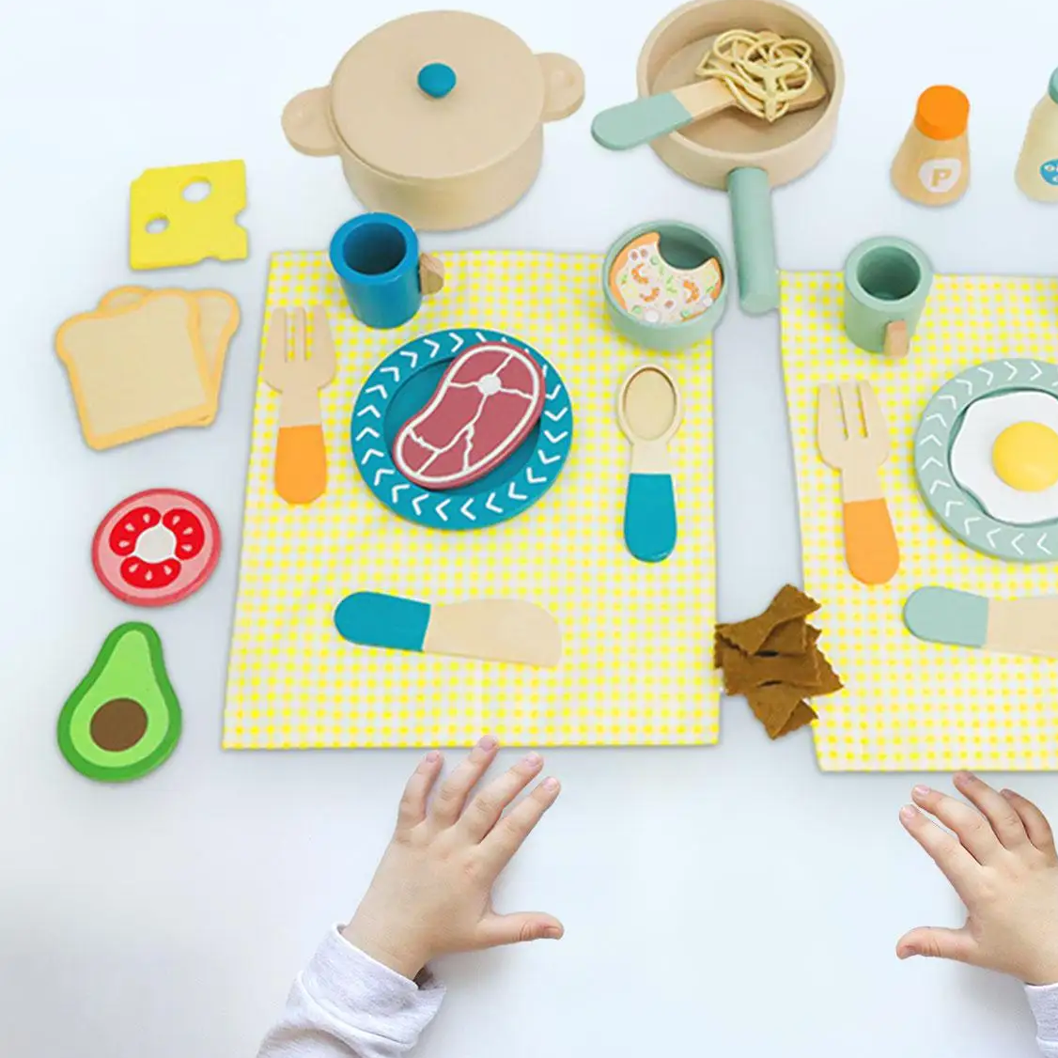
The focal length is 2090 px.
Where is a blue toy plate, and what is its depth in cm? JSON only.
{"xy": [410, 398], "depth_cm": 108.2}
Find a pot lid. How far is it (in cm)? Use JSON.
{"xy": [436, 96], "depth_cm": 108.3}
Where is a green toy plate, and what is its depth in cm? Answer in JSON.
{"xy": [977, 517], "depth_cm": 106.1}
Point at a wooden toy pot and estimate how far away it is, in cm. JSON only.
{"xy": [740, 132], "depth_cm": 115.1}
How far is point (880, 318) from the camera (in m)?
1.076
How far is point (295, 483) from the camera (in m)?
1.064
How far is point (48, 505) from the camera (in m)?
1.075
